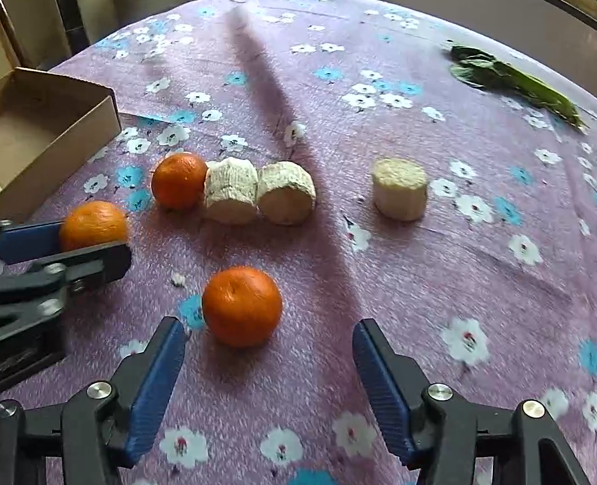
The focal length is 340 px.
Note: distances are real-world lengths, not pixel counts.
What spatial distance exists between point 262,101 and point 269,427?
230 millimetres

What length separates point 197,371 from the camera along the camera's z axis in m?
0.138

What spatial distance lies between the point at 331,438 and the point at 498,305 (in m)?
0.111

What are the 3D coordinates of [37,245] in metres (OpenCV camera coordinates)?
(-0.129, 0.002, 0.133)

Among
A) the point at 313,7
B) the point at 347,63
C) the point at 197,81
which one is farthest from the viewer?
the point at 313,7

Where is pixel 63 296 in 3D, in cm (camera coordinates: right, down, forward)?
(-8.0, 1.9, 9.6)

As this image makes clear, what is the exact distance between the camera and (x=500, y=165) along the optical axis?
0.751ft

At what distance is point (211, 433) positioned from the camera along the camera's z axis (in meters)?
0.122

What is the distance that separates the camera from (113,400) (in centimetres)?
6.7

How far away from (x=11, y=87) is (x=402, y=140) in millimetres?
414

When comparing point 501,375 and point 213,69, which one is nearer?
point 501,375

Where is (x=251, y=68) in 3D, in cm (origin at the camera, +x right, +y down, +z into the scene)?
(-4.2, -16.4, 28.8)

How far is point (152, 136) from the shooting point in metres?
0.234

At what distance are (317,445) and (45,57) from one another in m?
2.250

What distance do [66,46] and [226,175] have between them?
197.6 cm

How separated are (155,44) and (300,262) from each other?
35.9 cm

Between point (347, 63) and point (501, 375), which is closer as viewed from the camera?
point (501, 375)

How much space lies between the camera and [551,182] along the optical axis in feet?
0.732

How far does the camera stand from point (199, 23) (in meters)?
0.393

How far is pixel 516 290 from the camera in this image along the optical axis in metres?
0.166

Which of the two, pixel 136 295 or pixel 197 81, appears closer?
pixel 136 295

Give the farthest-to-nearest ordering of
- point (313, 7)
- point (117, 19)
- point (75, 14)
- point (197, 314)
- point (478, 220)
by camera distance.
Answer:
point (117, 19) → point (75, 14) → point (313, 7) → point (478, 220) → point (197, 314)

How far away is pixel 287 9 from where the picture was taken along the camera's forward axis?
429 millimetres
